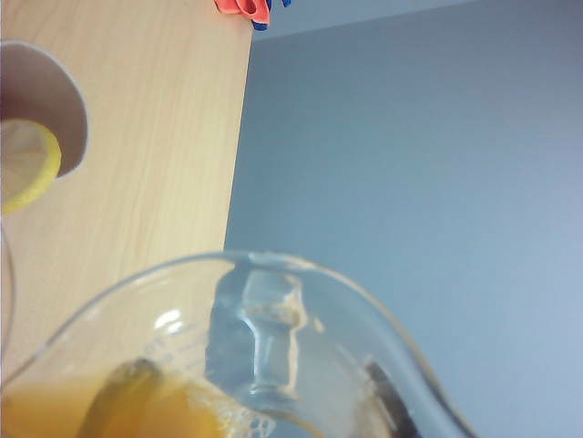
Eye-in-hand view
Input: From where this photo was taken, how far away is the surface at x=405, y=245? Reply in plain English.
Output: It's 5.0 ft away.
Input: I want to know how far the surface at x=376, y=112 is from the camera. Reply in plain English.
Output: Its depth is about 6.1 ft.
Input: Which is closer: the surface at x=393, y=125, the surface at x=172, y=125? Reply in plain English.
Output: Going with the surface at x=172, y=125.
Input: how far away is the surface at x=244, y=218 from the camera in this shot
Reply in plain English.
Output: Around 6.3 ft.
